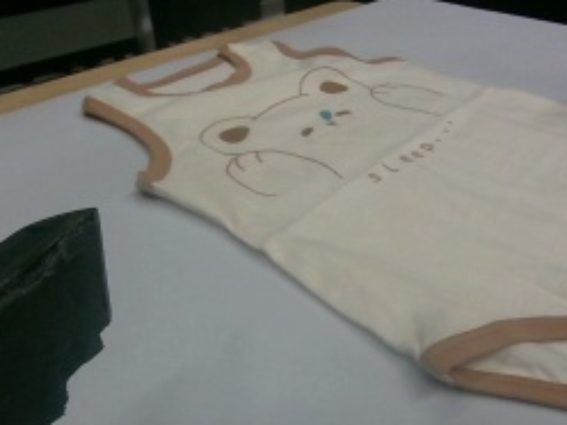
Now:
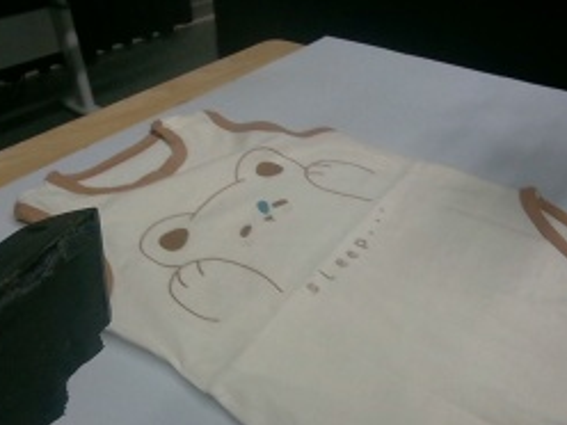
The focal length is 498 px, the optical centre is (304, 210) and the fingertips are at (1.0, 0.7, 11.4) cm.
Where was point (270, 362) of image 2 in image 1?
[327, 230]
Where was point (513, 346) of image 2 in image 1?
out of view
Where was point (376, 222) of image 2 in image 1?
[443, 132]
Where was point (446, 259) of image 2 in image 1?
[520, 164]
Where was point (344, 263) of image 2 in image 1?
[408, 160]
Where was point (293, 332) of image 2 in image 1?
[352, 210]
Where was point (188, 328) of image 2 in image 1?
[243, 199]
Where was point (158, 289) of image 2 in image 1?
[216, 169]
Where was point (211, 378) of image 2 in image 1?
[264, 237]
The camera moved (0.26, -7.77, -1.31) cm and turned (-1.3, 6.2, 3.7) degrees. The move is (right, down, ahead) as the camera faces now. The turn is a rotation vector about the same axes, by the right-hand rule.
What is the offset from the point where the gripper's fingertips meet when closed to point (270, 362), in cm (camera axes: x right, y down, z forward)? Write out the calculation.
Same point in image 1: (327, 230)
Lens distortion: small
Without the rotation = (327, 230) rotated by (1.3, -6.2, -3.7) degrees = (274, 219)
Disparity in y = 219 - 362 = -143 px
Pixels from centre = 219 - 210 = 9 px
Depth = (focal length × move down - pixels from centre × move ahead) / disparity = (498 × (-7.77) - 9 × (-1.31)) / (-143) = (-3869.46 - (-11.79)) / (-143) = -3857.67 / (-143) = 27.0 cm
Right of the camera = (x - centre x) × depth / focal length = (270 - 304) × 27.0 / 498 = -1.8 cm
Down from the camera = (y - centre y) × depth / focal length = (362 - 210) × 27.0 / 498 = 8.2 cm
Offset = (right, down, depth) - fingertips = (-1.8, 8.2, 27.0) - (1.0, 0.7, 11.4) = (-2.8, 7.5, 15.6) cm
Between the fingers? no
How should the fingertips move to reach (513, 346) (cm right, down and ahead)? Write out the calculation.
Same point in image 1: out of view, so can't triangulate
Depth ≈ 27.8 cm
Right of the camera = (x - centre x) × depth / focal length = (513 - 304) × 27.8 / 498 = 11.7 cm
Down from the camera = (y - centre y) × depth / focal length = (346 - 210) × 27.8 / 498 = 7.6 cm
Offset = (right, down, depth) - fingertips = (11.7, 7.6, 27.8) - (1.0, 0.7, 11.4) = (10.7, 6.9, 16.4) cm
Between the fingers? no
